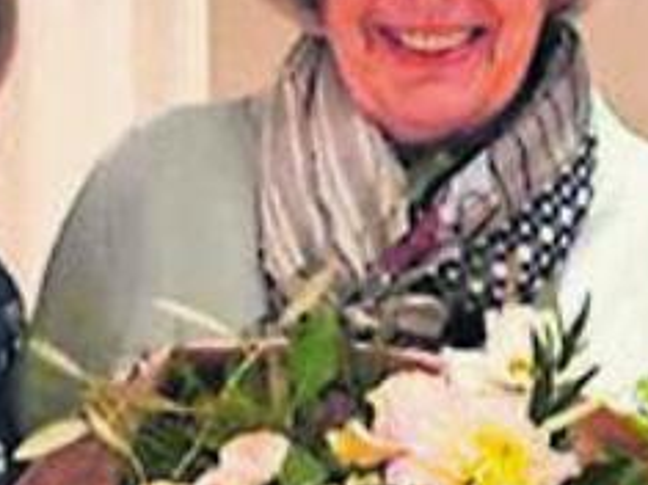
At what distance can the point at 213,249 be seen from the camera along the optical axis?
1545mm

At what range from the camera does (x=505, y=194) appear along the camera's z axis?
5.08 feet

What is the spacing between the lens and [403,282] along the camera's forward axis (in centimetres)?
145

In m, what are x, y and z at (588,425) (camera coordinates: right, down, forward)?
(0.12, 0.08, 1.25)

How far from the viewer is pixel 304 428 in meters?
1.23

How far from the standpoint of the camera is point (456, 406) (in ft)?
3.98

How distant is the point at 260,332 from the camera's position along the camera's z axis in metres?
1.34

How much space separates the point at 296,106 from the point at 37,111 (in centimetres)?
55

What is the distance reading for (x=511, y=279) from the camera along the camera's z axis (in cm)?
154

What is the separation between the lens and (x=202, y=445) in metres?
1.24

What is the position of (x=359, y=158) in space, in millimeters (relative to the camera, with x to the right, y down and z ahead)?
(20, -46, 1552)

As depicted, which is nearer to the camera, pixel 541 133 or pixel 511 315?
pixel 511 315

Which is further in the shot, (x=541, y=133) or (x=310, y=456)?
(x=541, y=133)

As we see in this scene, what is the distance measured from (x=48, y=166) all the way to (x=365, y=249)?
0.64 metres

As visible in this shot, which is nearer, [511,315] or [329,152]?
[511,315]

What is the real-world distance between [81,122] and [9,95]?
0.08 metres

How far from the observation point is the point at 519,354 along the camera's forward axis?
1.24 metres

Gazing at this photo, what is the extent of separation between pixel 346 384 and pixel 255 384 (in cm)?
4

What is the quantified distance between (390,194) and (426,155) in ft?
0.13

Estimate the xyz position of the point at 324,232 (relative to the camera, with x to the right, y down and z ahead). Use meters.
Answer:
(0.00, -0.01, 1.53)

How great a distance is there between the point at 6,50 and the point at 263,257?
18 cm
